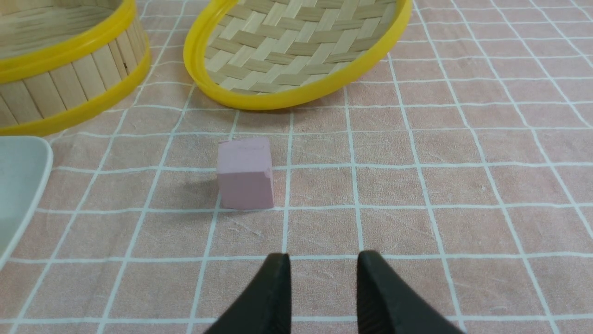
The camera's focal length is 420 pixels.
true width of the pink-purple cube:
1.3 in
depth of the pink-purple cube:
10.4 in
